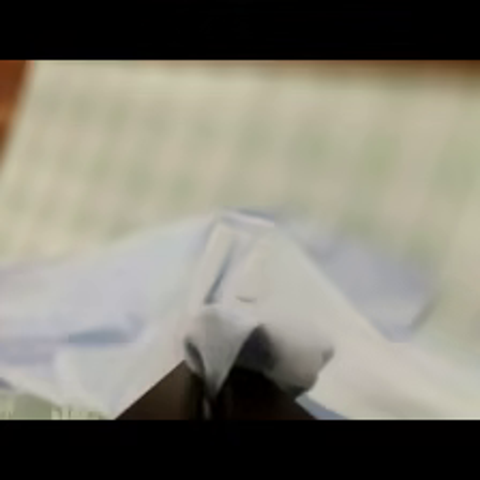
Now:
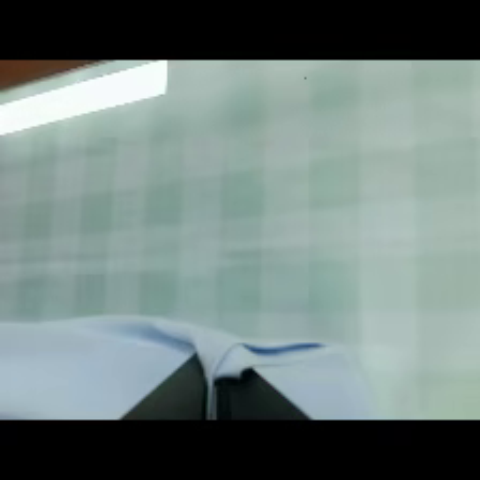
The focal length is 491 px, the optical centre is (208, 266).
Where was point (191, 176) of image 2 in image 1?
[460, 255]
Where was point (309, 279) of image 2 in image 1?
out of view
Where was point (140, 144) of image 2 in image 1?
[414, 206]
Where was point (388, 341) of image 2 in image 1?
out of view
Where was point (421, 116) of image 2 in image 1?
out of view
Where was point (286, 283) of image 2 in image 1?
out of view
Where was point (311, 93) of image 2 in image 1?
out of view
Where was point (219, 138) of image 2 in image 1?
out of view
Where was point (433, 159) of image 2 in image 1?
out of view
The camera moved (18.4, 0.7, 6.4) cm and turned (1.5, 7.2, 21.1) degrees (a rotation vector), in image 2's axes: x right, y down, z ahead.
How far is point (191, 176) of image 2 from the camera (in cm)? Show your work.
In image 1: (460, 255)
Lens distortion: small
Corrected for the turn = (460, 255) rotated by (-1.5, -7.2, -21.1) degrees = (370, 194)
Shift in x = 370 - 191 = 179 px
Pixels from centre = 370 - 208 = 162 px
Depth = (focal length · move right - pixels from centre · move ahead) / shift = (491 · 18.4 - 162 · 6.4) / 179 = (9034.4 - 1036.8) / 179 = 7997.6 / 179 = 44.7 cm
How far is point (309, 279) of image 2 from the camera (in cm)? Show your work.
In image 1: out of view, so can't triangulate
Depth ≈ 38.9 cm
